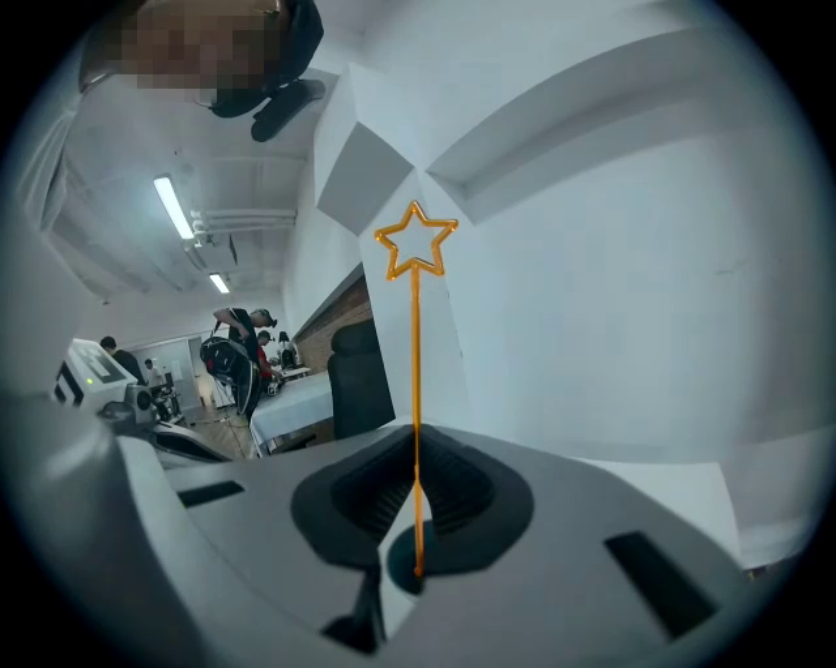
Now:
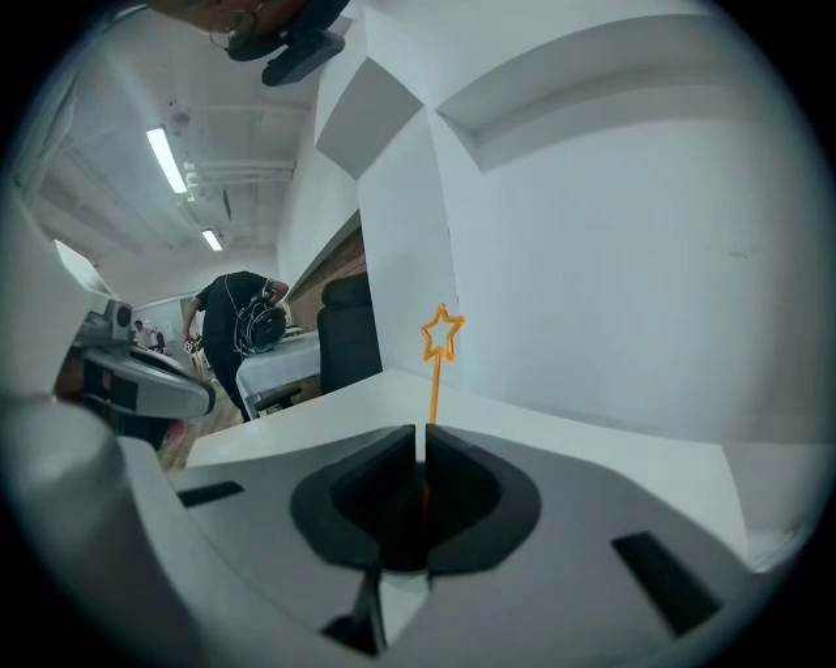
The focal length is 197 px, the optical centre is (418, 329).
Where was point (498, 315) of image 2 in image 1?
[501, 358]
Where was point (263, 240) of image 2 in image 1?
[269, 283]
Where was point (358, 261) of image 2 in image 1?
[363, 307]
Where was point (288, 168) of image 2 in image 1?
[290, 216]
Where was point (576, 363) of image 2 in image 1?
[579, 396]
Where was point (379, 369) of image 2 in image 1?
[392, 417]
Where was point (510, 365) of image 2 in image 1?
[517, 403]
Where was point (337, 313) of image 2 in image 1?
[347, 359]
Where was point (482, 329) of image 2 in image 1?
[487, 375]
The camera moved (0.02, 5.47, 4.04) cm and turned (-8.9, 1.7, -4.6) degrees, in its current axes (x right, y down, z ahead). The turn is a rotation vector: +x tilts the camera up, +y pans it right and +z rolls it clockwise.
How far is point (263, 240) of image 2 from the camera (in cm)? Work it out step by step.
Same point in image 1: (269, 283)
Lens distortion: too large to triangulate
Depth ≈ 366.5 cm
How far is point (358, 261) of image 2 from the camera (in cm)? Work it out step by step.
Same point in image 1: (363, 307)
Lens distortion: small
With the camera's turn undone = (363, 307) rotated by (8.9, -1.7, 4.6) degrees = (358, 270)
Parallax in y = 270 − 261 = 9 px, too small to triangulate
Depth ≈ 113.9 cm
